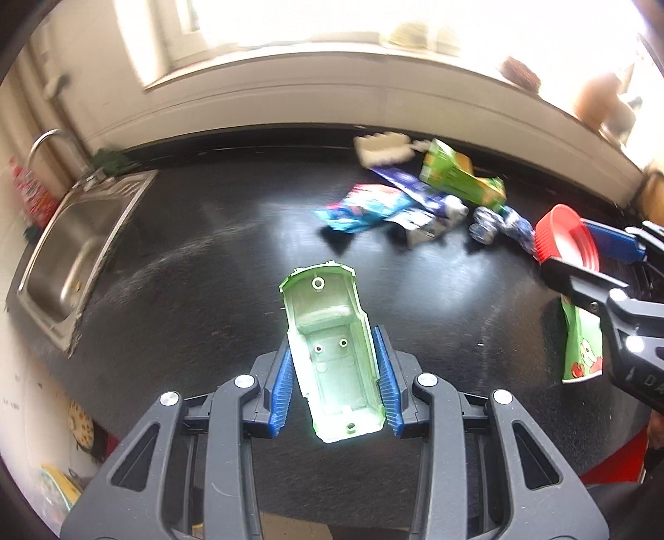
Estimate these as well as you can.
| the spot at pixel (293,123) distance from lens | 38 centimeters |
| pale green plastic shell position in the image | (332,353) |
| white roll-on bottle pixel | white roll-on bottle not found |
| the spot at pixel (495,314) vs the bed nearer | can't see any bed |
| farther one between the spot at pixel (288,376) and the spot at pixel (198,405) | the spot at pixel (288,376) |
